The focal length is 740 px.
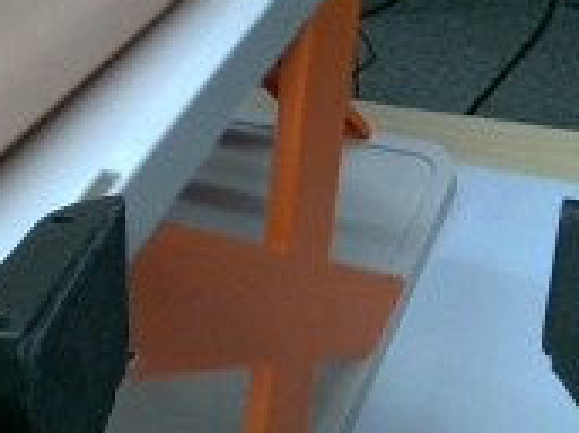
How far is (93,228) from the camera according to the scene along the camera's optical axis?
8.8 centimetres

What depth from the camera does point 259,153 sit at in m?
0.38

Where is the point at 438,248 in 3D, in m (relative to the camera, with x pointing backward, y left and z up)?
(-0.331, -0.066, -0.014)

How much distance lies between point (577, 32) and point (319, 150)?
146.8cm

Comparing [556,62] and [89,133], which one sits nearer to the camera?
[89,133]

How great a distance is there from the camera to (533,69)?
144.5cm

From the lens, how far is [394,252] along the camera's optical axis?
32.0 cm

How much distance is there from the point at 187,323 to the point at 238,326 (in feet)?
0.07

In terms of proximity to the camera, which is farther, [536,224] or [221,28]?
[536,224]

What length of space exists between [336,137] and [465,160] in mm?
204

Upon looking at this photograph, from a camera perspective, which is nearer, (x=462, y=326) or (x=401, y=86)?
(x=462, y=326)

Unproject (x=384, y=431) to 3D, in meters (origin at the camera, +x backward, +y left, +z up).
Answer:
(-0.277, -0.035, -0.080)

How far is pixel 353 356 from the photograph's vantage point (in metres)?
0.27

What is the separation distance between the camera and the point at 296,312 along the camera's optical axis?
0.21m

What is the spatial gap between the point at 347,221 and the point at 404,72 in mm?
1231

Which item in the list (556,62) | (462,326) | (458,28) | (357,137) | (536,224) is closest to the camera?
(462,326)

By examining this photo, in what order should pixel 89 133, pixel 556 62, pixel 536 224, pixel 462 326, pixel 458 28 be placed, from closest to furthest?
pixel 89 133
pixel 462 326
pixel 536 224
pixel 556 62
pixel 458 28

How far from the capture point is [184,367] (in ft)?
0.54

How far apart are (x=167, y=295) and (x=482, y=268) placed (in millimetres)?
200

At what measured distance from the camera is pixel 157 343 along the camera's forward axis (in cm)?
15.2

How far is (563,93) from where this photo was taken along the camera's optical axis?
1.39 meters

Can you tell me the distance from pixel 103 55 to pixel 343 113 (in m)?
0.08

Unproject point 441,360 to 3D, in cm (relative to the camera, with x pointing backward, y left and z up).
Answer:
(-29.2, -6.0, -5.6)
